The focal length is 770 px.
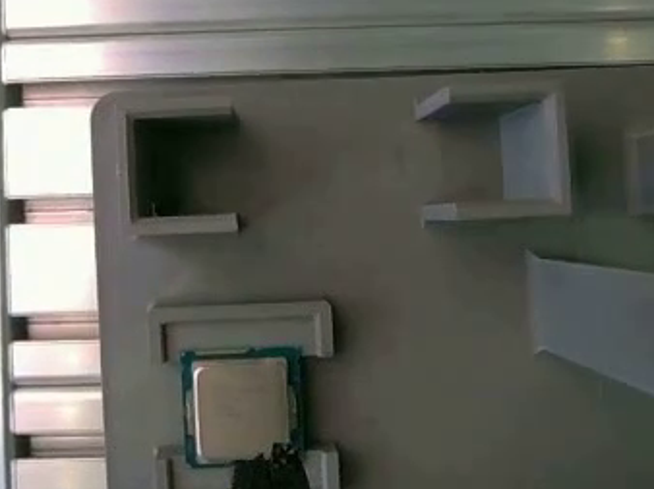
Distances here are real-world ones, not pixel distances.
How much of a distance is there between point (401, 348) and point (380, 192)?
0.170 feet

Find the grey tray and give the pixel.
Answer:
(438, 358)

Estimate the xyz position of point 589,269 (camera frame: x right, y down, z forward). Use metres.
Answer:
(0.072, 0.007, 0.225)

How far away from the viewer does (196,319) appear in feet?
0.790

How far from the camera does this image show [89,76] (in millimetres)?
250

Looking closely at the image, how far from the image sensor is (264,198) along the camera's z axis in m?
0.252

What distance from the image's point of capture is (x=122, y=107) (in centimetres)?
20.8

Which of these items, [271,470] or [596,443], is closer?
[271,470]

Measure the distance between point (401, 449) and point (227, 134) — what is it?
0.118m

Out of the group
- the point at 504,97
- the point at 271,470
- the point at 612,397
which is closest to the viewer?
the point at 271,470

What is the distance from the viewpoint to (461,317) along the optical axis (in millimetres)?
261

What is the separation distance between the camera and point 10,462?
0.255 meters

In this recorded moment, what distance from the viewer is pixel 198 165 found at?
0.249 m

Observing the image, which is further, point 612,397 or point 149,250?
point 612,397

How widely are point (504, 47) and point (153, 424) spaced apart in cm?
17.3

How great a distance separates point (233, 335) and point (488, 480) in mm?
98

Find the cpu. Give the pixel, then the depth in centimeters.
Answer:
[238,406], 24.0 centimeters

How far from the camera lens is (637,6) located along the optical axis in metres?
0.271

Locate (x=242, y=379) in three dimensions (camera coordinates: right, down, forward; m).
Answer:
(-0.027, 0.042, 0.240)
